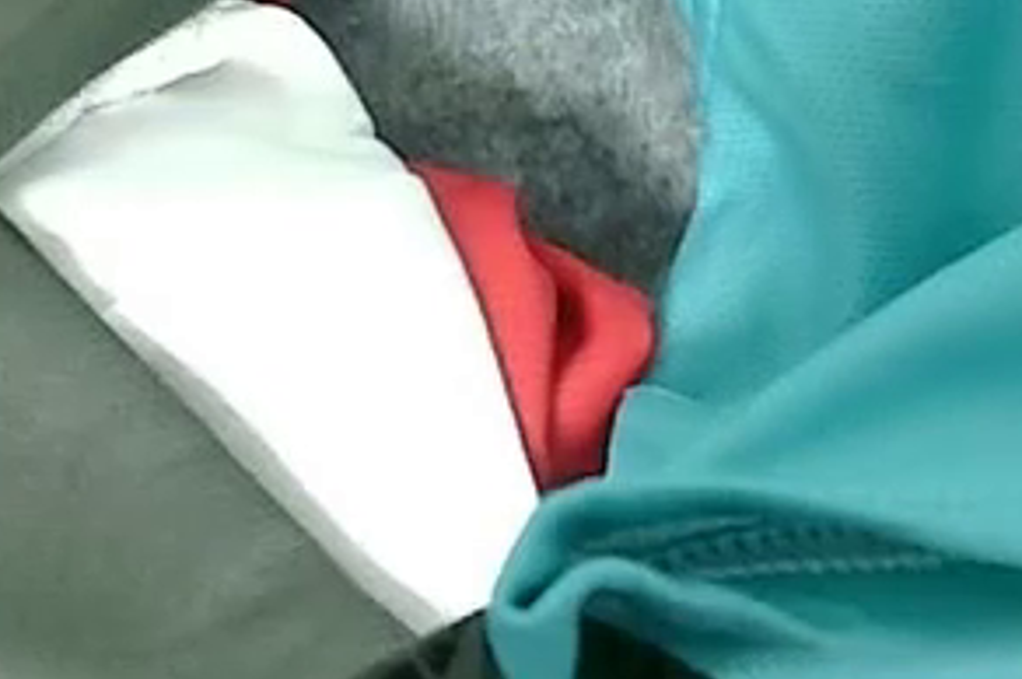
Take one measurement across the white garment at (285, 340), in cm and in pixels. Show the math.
Actual size: about 3.3 cm
Edge pixels: (203, 418), (431, 205)
Apparent size = sqrt((431 - 203)^2 + (418 - 205)^2) = 312 px
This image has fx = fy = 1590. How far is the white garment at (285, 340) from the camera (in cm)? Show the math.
Depth = focal length * actual size / apparent size = 1590 * 3.3 / 312 = 16.8 cm
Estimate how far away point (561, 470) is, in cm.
17.0
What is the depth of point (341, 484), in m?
0.166
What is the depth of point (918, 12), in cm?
16.6
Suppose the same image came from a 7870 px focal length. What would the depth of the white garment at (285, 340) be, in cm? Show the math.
Depth = focal length * actual size / apparent size = 7870 * 3.3 / 312 = 83.2 cm
